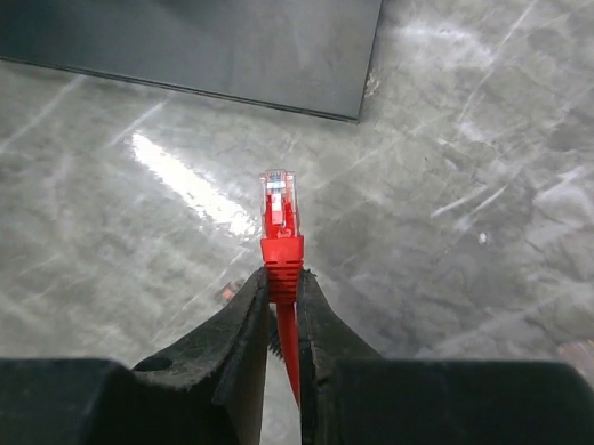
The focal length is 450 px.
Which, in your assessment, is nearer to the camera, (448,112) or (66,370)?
(66,370)

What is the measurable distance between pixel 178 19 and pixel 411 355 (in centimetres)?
16.3

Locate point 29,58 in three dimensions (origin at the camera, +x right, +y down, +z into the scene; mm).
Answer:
(-102, -62, 170)

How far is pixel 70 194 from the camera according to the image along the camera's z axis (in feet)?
0.667

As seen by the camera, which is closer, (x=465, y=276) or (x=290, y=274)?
(x=290, y=274)

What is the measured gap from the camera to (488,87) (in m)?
0.174

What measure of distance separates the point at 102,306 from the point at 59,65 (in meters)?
0.107

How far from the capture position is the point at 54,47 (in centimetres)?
16.8

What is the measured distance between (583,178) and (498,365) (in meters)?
0.172

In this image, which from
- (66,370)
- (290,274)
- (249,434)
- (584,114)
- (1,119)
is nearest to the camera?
(66,370)

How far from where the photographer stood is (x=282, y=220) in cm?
14.4

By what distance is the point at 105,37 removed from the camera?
165mm

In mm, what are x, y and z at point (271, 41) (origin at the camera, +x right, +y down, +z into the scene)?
(-9, -63, 157)

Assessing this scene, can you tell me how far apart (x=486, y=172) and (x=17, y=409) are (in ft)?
0.583

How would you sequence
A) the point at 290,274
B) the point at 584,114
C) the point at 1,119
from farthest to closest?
the point at 1,119 → the point at 584,114 → the point at 290,274

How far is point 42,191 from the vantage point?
205 mm

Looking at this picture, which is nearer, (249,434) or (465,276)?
(249,434)

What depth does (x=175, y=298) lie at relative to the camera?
0.670ft

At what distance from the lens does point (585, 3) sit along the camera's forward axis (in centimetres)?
16.5

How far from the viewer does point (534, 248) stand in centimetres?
18.0

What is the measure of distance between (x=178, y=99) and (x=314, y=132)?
0.059 metres

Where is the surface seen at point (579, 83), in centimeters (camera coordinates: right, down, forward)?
(10.7, -5.3, 16.9)

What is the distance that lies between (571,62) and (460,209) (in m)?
0.068
